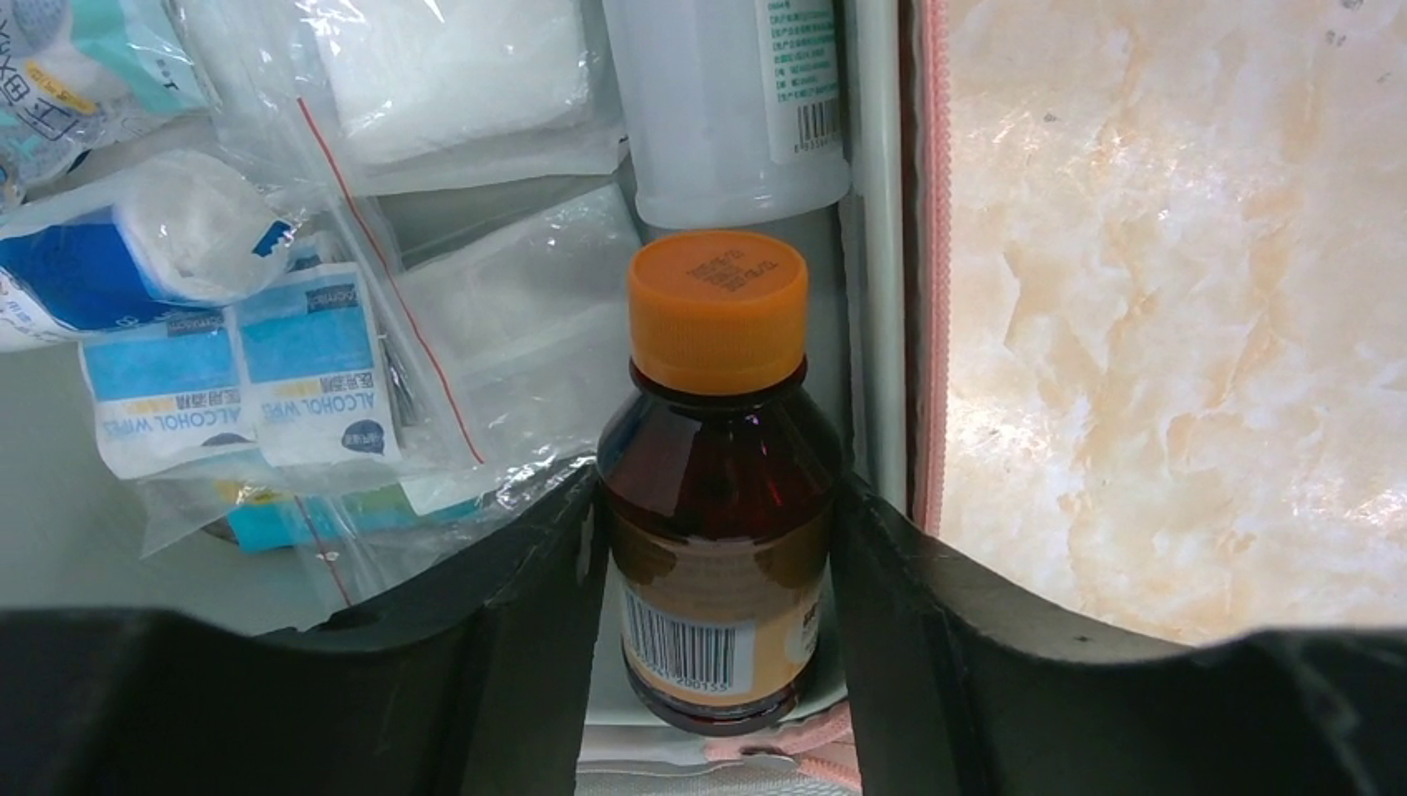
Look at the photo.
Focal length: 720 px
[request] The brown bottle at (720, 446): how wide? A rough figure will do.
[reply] 4 centimeters
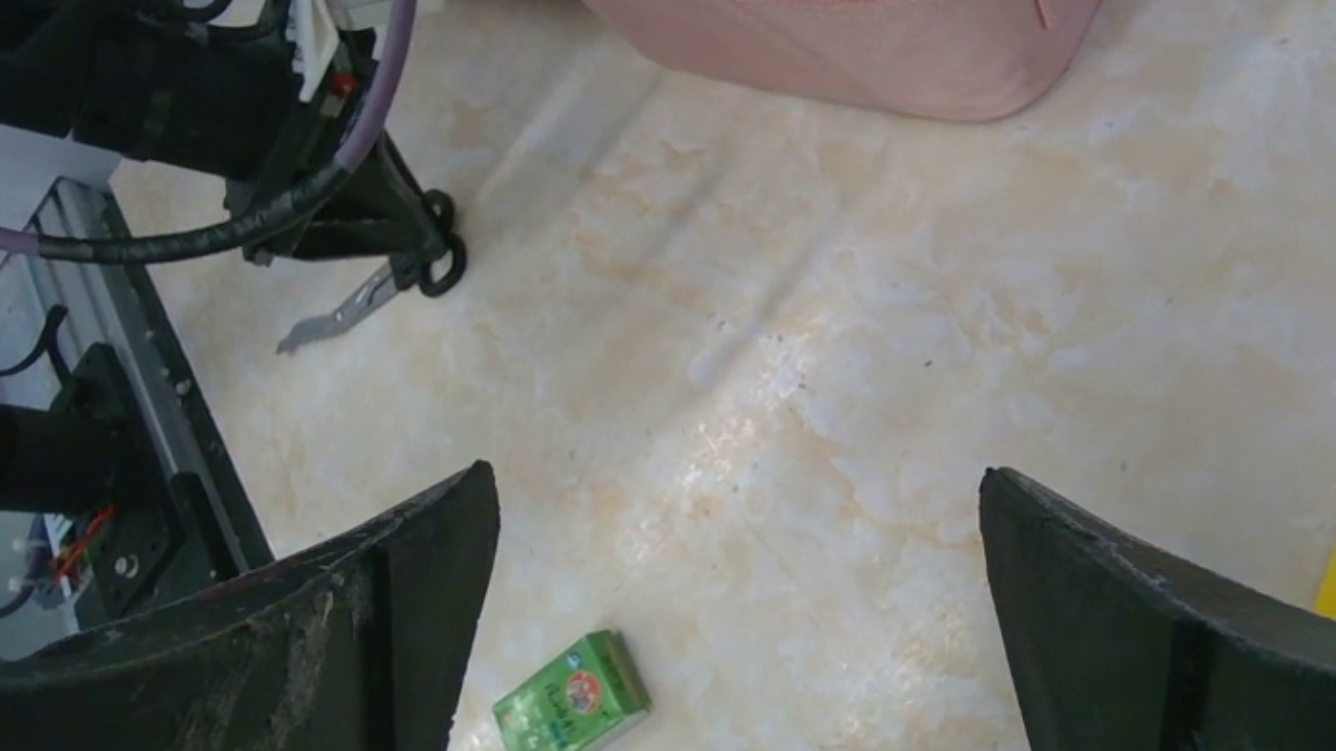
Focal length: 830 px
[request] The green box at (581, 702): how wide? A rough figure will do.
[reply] 4 centimeters
